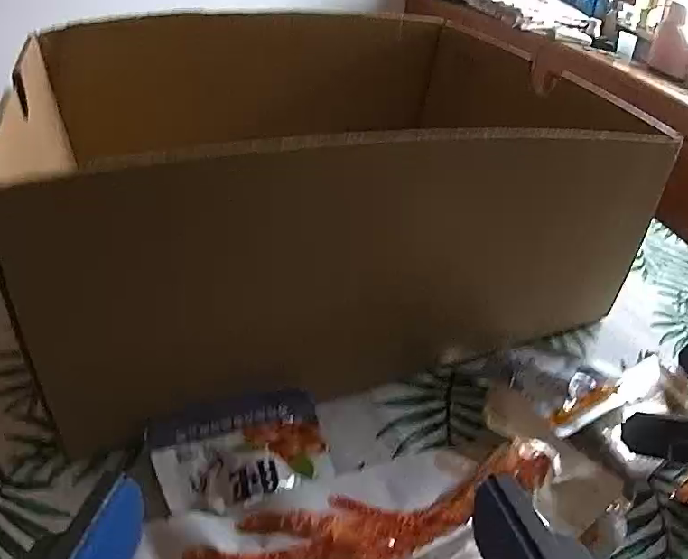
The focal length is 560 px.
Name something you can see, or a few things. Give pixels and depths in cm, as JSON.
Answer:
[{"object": "white chicken-feet packet", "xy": [343, 550], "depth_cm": 16.3}]

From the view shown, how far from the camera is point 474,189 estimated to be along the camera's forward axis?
20.0 centimetres

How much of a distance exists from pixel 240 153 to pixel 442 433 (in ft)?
0.491

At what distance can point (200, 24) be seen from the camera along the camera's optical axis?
1.091 ft

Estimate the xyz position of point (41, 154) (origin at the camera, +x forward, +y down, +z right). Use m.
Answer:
(0.228, -0.062, -0.139)

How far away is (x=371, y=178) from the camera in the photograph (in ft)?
0.580

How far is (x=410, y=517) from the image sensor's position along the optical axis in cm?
17.7

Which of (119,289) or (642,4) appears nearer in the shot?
(119,289)

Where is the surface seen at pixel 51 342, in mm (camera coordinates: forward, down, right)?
(162, 19, -95)

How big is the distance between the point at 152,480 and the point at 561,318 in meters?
0.225

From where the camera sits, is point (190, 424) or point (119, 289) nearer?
point (119, 289)

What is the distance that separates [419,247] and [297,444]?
9.2 centimetres

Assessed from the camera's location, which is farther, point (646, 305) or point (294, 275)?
point (646, 305)

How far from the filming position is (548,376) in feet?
0.830

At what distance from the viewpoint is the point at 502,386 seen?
0.780 feet

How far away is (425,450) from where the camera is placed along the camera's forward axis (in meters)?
0.224

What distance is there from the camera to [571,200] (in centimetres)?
23.0

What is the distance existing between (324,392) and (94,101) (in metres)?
0.247
